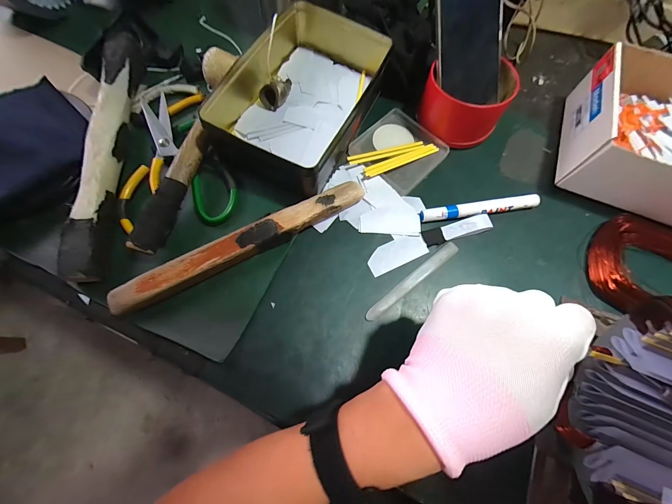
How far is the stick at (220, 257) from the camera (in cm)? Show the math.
Edges: (108, 307), (363, 188)
Physical size parallel to the image plane ≈ 30.3 cm
Apparent size = √((363 − 108)² + (307 − 188)²) = 281 px
Focal length ≈ 300 px
Depth = focal length × physical size / apparent size = 300 × 30.3 / 281 = 32.3 cm
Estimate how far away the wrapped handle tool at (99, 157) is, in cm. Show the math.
Edges: (126, 32), (76, 284)
Physical size parallel to the image plane ≈ 29.9 cm
Apparent size = √((126 − 76)² + (284 − 32)²) = 257 px
Depth = focal length × physical size / apparent size = 300 × 29.9 / 257 = 34.9 cm
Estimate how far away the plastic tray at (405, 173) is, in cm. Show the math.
Edges: (370, 126), (429, 174)
Physical size parallel to the image plane ≈ 9.8 cm
Apparent size = √((429 − 370)² + (174 − 126)²) = 76 px
Depth = focal length × physical size / apparent size = 300 × 9.8 / 76 = 38.7 cm
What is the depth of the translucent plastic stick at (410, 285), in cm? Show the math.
Edges: (367, 320), (454, 244)
Physical size parallel to the image plane ≈ 12.5 cm
Apparent size = √((454 − 367)² + (320 − 244)²) = 116 px
Depth = focal length × physical size / apparent size = 300 × 12.5 / 116 = 32.3 cm
